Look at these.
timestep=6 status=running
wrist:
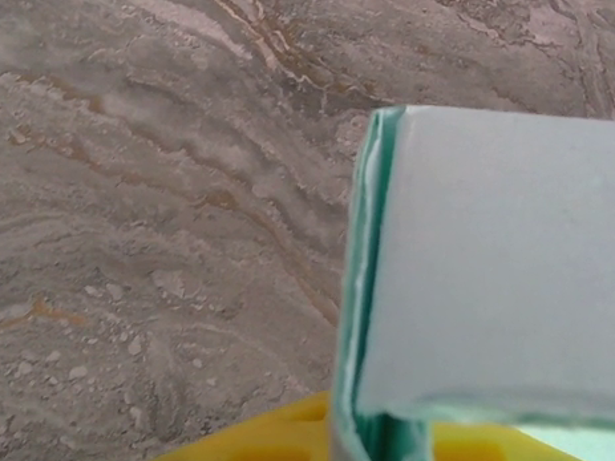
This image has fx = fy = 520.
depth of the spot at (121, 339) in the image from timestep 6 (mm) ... 154
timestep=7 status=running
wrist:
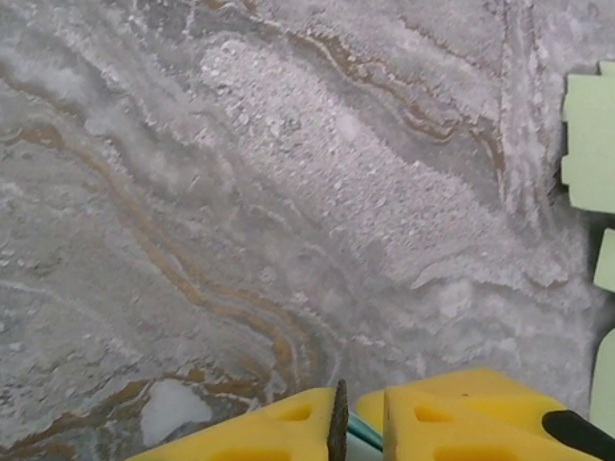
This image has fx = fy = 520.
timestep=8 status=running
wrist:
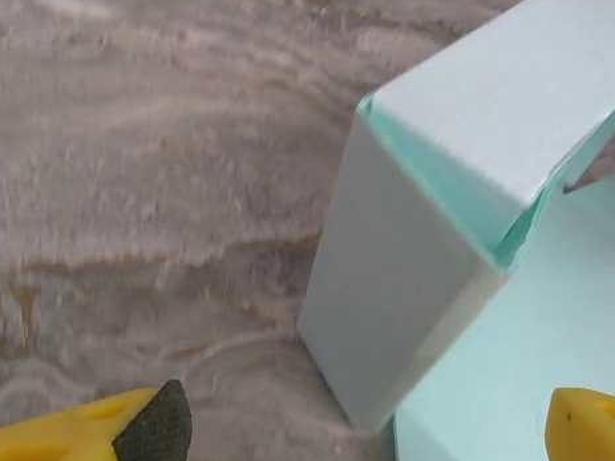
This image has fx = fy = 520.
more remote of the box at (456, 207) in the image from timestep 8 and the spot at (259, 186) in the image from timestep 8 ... spot at (259, 186) in the image from timestep 8
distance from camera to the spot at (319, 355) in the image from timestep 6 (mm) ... 176
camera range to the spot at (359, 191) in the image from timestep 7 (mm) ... 217
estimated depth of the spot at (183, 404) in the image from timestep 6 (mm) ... 154
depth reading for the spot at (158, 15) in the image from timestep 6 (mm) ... 200
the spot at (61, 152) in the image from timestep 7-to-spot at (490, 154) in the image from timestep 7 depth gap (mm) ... 105
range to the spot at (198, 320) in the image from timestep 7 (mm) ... 175
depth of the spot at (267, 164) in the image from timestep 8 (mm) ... 220
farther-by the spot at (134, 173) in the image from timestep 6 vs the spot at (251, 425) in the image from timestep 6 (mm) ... 98
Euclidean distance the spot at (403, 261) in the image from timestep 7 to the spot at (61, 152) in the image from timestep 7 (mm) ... 136
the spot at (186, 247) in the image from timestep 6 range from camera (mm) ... 172
